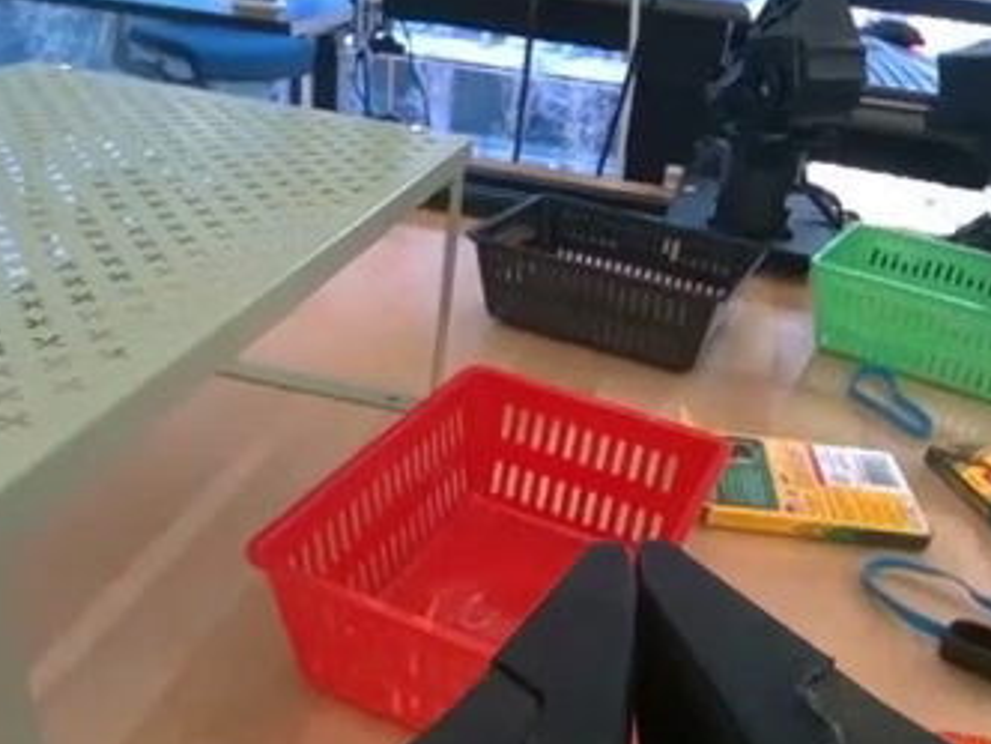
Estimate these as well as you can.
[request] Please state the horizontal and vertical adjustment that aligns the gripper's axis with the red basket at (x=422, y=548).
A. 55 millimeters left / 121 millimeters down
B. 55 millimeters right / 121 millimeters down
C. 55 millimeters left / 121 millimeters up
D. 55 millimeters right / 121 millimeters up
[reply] A
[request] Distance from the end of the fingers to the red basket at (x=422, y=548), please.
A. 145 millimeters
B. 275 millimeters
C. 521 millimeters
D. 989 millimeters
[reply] B
